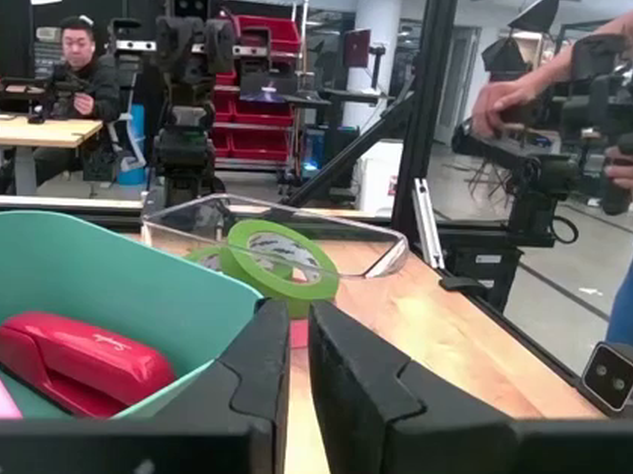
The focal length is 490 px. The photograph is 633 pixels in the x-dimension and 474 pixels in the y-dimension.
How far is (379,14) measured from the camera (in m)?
4.72

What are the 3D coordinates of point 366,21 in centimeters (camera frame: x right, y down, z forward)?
(45.2, -203.7, 471.8)

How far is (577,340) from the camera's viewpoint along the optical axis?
249.7 cm

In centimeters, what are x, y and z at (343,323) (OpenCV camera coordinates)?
(0.5, 1.6, 9.3)

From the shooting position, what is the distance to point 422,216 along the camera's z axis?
2.557 ft

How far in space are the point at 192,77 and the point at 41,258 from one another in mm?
284

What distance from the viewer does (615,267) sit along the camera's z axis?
358.6 centimetres

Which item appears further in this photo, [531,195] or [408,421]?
[531,195]

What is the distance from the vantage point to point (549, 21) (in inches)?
183.31

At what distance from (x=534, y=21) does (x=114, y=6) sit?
13.260 feet

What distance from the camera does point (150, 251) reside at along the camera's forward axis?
342 mm

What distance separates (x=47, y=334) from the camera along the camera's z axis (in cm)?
33.3

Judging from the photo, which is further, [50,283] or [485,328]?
[485,328]

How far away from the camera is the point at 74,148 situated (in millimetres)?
2060

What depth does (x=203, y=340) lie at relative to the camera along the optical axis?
12.85 inches

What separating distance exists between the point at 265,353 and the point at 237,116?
4.57 metres

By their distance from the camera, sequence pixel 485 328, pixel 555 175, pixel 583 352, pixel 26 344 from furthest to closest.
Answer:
pixel 583 352 > pixel 555 175 > pixel 485 328 > pixel 26 344

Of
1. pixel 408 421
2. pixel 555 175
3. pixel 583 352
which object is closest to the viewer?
pixel 408 421

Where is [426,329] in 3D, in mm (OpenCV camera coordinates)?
(116, 100, 542)

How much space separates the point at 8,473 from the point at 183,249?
44.8cm

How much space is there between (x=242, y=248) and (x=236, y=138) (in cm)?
422.6

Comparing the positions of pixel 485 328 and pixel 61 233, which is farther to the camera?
pixel 485 328

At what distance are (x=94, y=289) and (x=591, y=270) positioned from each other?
370.4 centimetres
